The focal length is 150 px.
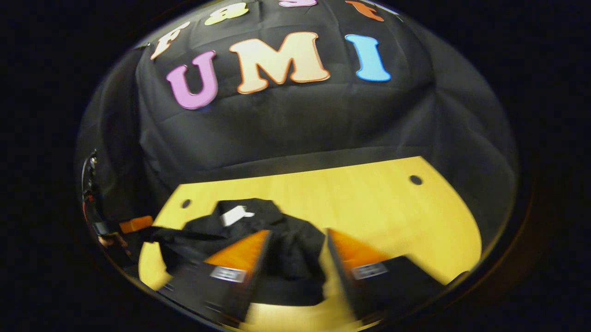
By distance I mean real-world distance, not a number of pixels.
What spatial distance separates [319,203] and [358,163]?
43.3cm

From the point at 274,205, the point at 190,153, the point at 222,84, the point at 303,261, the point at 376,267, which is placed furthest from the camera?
the point at 190,153

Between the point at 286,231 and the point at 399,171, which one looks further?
the point at 399,171

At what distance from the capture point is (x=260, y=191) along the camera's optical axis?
47.8 cm

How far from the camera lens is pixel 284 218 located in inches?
13.98

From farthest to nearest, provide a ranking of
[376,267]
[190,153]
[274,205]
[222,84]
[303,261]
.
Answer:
[190,153] > [222,84] > [274,205] > [303,261] > [376,267]

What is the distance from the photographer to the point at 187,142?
60.8 cm

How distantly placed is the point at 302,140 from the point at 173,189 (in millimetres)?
888

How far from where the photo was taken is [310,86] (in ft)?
1.528

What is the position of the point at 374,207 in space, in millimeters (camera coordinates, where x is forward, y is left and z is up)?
(329, -198, -74)

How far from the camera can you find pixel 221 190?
51.2cm

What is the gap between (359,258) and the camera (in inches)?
3.20

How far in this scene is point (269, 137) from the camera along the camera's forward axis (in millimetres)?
615

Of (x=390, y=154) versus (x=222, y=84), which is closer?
(x=222, y=84)

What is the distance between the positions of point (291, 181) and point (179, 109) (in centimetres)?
65.8

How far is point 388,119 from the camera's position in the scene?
0.534 meters

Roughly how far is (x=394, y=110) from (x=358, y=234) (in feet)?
2.039

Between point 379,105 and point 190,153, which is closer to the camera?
point 379,105

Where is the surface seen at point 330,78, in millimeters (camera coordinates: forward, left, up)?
(435, -141, 434)

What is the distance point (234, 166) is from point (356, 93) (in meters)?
0.663

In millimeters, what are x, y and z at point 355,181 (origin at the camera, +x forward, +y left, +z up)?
(423, -185, -3)

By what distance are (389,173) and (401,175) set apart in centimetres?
4.0

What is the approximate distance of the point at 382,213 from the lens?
1.006 feet
